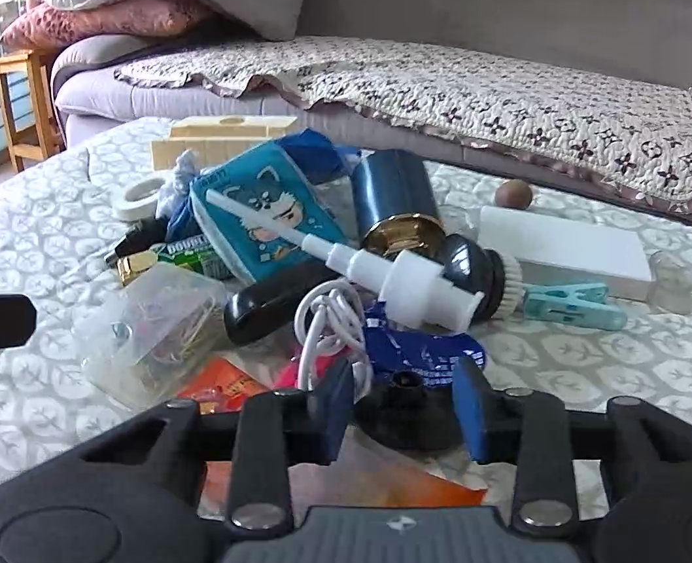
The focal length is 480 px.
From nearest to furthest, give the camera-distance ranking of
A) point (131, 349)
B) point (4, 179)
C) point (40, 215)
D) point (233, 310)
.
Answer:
point (131, 349) → point (233, 310) → point (40, 215) → point (4, 179)

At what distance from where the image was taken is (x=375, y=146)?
2.570 ft

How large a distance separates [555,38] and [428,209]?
1263 millimetres

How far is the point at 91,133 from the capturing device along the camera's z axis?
110.8 centimetres

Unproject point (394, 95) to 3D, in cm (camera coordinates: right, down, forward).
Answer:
(7.6, -30.5, 76.4)

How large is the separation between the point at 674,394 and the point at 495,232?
13.6 cm

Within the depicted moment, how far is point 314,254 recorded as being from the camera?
0.715 ft

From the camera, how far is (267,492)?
66 mm

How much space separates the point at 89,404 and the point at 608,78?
126.7 cm

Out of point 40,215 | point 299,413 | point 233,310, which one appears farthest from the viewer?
point 40,215

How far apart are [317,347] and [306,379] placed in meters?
0.02

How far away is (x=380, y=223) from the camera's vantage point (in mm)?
240

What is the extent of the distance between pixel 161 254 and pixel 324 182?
10.1 cm

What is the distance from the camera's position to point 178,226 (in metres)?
0.27

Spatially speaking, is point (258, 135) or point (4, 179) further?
point (4, 179)

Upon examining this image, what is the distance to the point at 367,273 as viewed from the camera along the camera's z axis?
204 millimetres

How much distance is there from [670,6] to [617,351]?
4.441 feet

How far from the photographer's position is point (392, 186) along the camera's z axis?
0.827ft

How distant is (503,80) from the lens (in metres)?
0.90

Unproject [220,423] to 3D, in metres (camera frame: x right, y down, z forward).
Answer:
(-0.026, 0.029, 0.095)

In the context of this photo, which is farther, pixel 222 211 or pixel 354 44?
pixel 354 44

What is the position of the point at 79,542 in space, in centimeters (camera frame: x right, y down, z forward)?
(-3.5, 3.3, 4.8)

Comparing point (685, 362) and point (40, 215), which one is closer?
point (685, 362)
